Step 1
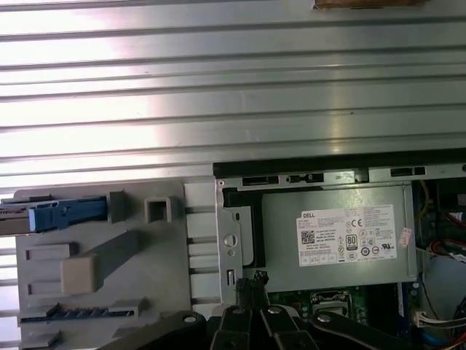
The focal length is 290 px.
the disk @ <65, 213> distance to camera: 24.8 centimetres.
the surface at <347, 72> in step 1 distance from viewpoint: 38.3 centimetres.
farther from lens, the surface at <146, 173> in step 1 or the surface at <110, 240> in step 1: The surface at <146, 173> in step 1.
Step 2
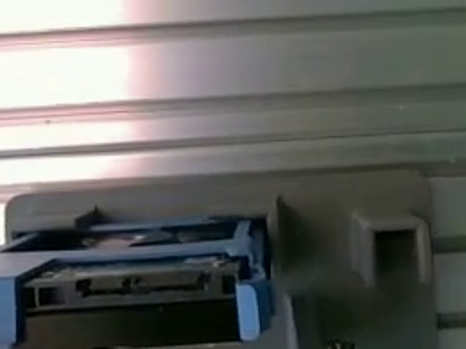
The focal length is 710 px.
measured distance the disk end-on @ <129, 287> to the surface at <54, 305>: 2.3 centimetres.
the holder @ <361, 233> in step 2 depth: 33.4 centimetres.
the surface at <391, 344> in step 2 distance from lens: 36.8 centimetres.
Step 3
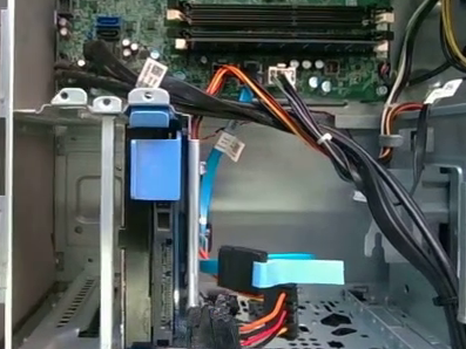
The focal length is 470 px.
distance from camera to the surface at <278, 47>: 32.6 centimetres.
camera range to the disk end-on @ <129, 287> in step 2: 22.3 centimetres.
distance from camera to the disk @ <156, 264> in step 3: 20.8 centimetres.
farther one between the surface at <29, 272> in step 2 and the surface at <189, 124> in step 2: The surface at <189, 124> in step 2.
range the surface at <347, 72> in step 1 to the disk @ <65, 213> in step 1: 37.0 centimetres.
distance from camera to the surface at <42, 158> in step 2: 37.6 centimetres.
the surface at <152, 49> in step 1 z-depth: 37.6 centimetres.
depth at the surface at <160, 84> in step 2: 36.9 centimetres.
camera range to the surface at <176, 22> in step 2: 36.6 centimetres.
